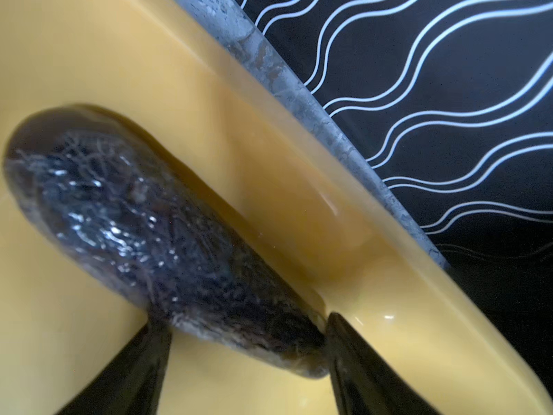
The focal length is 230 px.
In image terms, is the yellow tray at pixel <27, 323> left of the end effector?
yes
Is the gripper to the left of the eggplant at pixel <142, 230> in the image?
no
